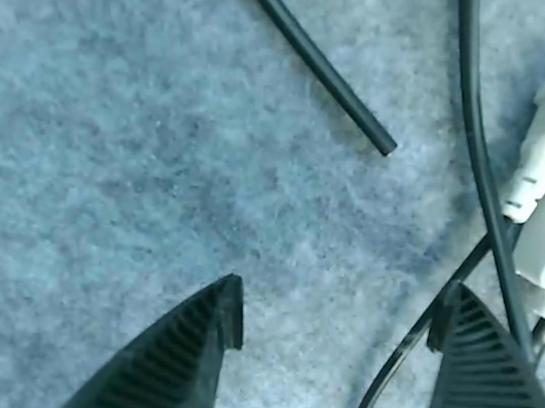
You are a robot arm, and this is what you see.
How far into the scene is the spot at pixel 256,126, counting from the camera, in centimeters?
Roughly 12.3 centimeters from the viewpoint.
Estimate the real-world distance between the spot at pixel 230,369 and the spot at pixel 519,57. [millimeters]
~118 millimeters
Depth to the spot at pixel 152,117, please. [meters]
It's 0.120 meters away.
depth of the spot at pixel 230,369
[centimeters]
Roughly 12.7 centimeters.
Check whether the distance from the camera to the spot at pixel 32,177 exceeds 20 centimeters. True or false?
false
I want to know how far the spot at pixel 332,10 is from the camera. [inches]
The depth is 4.9 inches.
